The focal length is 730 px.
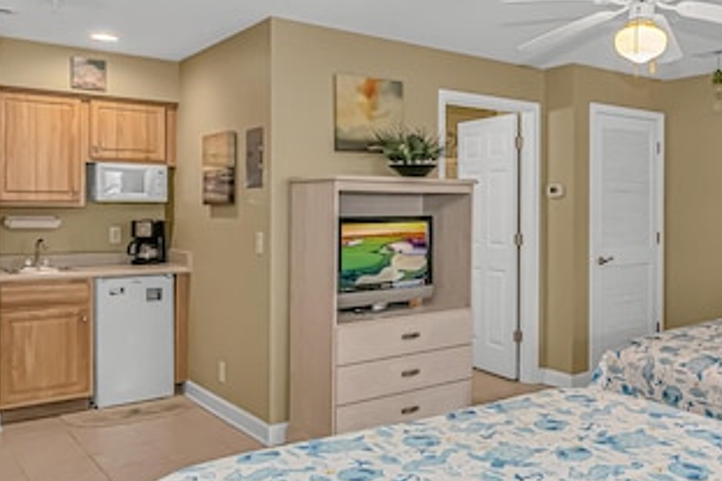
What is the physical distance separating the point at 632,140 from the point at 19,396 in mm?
4580

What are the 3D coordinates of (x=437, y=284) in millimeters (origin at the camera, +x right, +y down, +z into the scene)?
(506, 282, 4699)

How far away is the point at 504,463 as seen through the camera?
189 centimetres

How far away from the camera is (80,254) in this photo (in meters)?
5.87

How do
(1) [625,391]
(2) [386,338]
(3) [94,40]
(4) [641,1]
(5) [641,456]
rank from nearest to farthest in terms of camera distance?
(5) [641,456] → (4) [641,1] → (1) [625,391] → (2) [386,338] → (3) [94,40]

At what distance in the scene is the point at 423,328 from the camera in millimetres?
4245

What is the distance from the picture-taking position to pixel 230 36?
4.88m

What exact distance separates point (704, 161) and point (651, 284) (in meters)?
1.09

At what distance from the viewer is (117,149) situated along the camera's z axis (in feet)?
18.6

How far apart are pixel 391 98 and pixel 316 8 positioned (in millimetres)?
854

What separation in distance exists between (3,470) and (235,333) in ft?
4.40

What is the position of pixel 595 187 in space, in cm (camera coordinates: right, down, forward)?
(176, -40, 525)

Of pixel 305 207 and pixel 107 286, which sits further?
pixel 107 286

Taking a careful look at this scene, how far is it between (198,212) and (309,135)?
1.39 metres

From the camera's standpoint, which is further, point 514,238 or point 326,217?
point 514,238

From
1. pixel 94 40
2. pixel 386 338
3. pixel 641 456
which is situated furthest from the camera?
pixel 94 40

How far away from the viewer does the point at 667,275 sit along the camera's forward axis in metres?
5.62

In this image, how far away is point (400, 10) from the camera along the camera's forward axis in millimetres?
4012

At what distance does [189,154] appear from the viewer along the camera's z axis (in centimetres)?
565

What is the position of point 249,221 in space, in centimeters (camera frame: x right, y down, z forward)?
(-65, -12, 469)

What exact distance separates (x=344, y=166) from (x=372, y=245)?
57 cm

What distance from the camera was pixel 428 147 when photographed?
14.7 feet

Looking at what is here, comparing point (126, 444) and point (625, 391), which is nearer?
point (625, 391)
